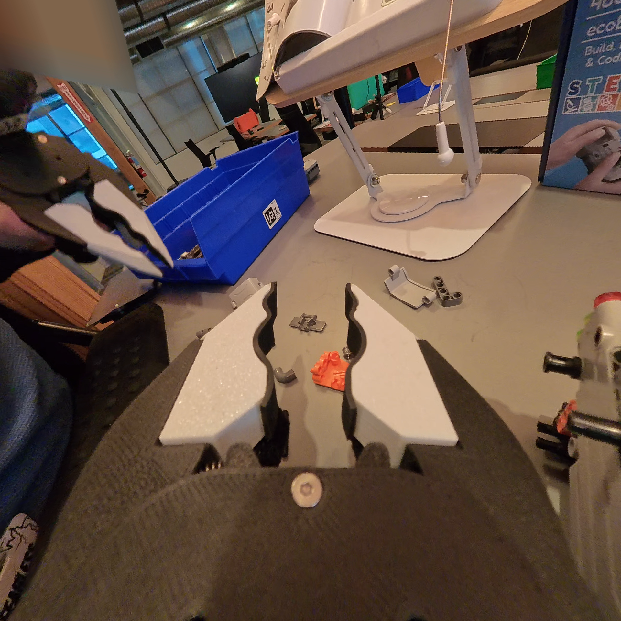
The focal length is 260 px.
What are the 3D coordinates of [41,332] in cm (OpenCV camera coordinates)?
(-34.0, 2.8, 33.0)

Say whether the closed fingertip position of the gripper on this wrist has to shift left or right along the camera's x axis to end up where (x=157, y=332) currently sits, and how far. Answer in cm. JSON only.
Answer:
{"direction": "left", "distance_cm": 19.3}

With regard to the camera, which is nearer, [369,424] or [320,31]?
[369,424]

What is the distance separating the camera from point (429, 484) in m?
0.050

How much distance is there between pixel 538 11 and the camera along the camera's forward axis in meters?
0.142

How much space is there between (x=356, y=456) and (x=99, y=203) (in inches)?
12.65

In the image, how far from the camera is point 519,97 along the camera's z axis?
135.3 cm

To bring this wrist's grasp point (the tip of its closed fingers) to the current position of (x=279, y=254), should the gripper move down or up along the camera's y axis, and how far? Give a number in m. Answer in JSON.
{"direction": "up", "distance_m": 0.067}

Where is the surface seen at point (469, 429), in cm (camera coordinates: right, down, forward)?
(3.9, 2.9, 6.4)

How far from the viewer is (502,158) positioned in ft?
1.113

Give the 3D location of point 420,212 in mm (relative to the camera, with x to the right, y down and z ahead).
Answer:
(130, -116, 308)

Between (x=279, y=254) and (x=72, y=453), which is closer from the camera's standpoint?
(x=72, y=453)

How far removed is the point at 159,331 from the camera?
0.331m

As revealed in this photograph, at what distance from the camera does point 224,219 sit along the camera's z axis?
32.9 cm

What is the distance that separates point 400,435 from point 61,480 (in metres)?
0.275

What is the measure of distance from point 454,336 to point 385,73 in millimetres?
3933

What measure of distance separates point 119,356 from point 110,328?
0.283ft

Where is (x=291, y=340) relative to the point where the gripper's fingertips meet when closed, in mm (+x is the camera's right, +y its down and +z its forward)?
(-18, 44, 97)

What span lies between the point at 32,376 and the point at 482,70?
293.0 cm

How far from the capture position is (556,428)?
12.4cm

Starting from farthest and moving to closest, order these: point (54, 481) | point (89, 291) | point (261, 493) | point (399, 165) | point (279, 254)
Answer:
point (89, 291), point (399, 165), point (279, 254), point (54, 481), point (261, 493)

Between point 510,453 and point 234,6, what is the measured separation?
768.1 cm

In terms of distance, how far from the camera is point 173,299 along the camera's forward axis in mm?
399

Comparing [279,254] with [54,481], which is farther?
[279,254]

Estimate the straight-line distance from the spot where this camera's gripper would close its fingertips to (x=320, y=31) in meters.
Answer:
0.234

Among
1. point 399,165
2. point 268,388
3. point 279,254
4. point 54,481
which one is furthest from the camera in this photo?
point 399,165

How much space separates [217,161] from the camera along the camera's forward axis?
1.770ft
